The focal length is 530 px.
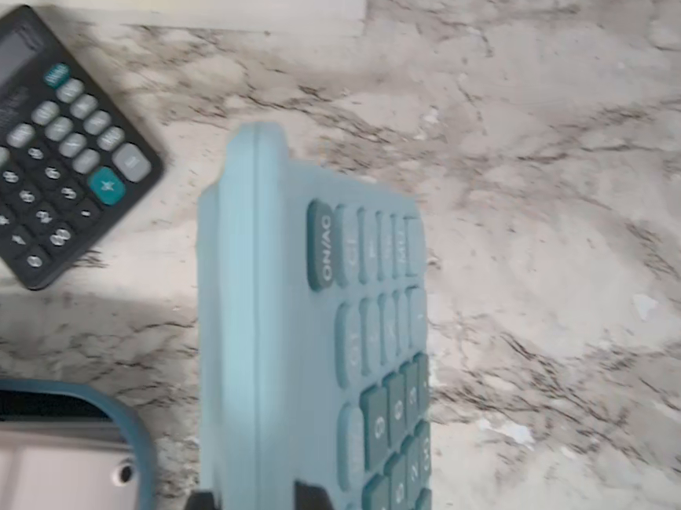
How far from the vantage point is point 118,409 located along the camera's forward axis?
253 millimetres

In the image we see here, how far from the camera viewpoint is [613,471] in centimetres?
34.2

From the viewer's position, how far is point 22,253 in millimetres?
307

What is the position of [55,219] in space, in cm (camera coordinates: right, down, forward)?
(-18.3, -2.1, 31.0)

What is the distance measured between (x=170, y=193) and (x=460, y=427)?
0.739 ft

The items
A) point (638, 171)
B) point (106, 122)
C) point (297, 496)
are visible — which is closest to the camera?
point (297, 496)

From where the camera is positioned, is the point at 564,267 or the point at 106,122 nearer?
the point at 106,122

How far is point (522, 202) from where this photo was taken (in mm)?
365

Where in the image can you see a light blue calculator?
(308, 329)

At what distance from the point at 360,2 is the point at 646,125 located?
20.0 cm

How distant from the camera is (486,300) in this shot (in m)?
0.351

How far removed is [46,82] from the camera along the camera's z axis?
31.6cm

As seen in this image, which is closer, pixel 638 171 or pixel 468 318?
pixel 468 318

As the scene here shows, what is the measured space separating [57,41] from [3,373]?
8.16 inches

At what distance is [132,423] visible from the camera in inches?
9.97

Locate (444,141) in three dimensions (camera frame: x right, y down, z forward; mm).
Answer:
(65, -71, 366)

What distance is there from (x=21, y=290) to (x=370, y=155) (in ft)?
0.811

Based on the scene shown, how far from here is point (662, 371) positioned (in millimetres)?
356
